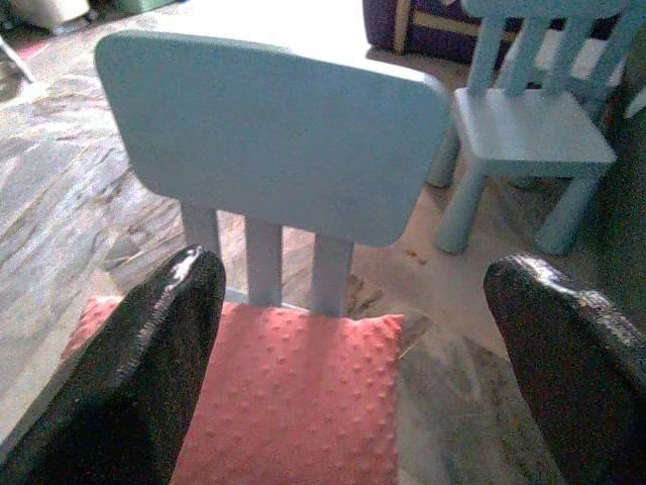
Query: I'd like the distance from the camera to the spot at <320, 249>.
Result: 502 millimetres
Query: Tell me how far into the scene the spot at <620, 55> sits, measured from the camera.
Result: 981 millimetres
Query: Find out if the spot at <40, 232> is farther than 730 millimetres from the camera
Yes or no?
Result: yes
